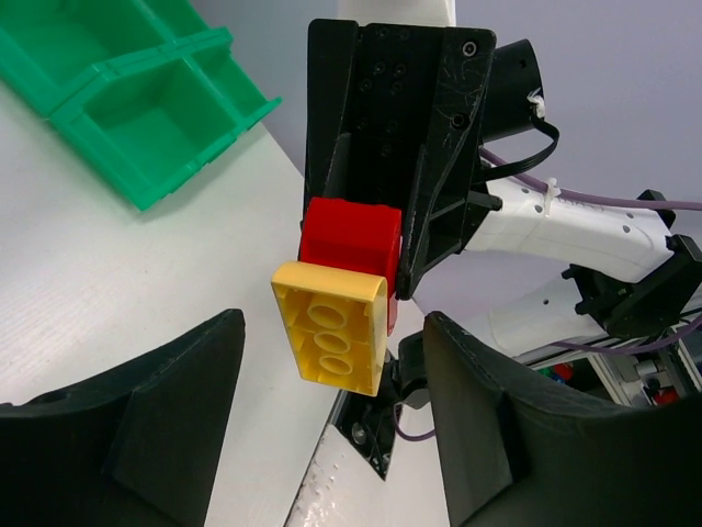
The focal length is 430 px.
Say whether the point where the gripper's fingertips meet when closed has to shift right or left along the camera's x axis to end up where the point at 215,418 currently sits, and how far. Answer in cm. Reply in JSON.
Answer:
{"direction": "left", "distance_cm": 3.1}

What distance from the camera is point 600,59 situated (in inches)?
23.78

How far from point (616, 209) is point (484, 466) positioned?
364mm

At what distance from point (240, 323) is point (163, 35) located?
496 millimetres

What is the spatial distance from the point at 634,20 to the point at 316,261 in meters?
0.678

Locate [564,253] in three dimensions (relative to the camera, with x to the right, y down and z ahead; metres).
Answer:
(0.188, -0.014, 0.368)

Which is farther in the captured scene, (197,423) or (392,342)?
(392,342)

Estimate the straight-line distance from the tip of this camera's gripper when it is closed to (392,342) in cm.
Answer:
62.9

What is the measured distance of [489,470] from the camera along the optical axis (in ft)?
0.258

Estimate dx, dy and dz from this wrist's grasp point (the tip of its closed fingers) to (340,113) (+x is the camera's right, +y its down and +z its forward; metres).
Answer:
(0.003, -0.084, 0.033)

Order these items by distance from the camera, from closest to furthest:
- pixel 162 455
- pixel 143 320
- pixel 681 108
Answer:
pixel 162 455 < pixel 143 320 < pixel 681 108

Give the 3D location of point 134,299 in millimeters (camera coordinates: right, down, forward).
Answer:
(-209, 29, 419)

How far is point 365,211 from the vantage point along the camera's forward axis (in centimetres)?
14.0

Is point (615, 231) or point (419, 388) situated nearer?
point (615, 231)

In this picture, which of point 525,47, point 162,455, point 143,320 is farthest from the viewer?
point 143,320

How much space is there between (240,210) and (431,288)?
0.441 metres

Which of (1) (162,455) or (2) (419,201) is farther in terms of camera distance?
(2) (419,201)

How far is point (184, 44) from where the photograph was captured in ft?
1.713

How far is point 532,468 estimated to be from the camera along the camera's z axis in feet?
0.201

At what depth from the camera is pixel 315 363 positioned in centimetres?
14.7

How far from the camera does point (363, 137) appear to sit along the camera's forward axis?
0.205 meters

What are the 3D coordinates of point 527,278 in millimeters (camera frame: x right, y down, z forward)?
(341, 16, 810)

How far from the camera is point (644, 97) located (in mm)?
612

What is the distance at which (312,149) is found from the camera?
0.593 feet

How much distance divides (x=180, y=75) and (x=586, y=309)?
534mm

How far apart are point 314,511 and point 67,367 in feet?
0.989

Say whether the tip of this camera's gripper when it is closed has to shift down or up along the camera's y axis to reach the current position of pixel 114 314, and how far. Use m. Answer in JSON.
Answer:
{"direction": "down", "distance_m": 0.025}
